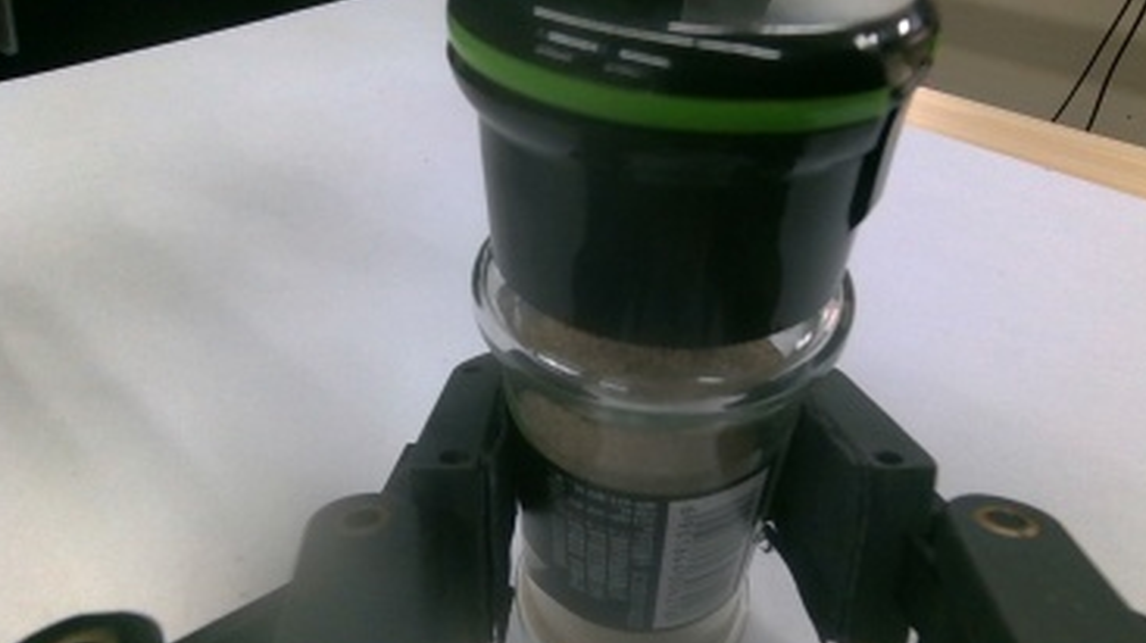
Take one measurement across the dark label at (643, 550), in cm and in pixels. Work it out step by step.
Real size ≈ 2.6 cm
Endpoints: (532, 550), (747, 550)
Size in the image = 747 - 532 = 215 px
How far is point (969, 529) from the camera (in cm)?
6.4
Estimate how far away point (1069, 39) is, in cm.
105.7
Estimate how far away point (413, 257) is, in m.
0.22
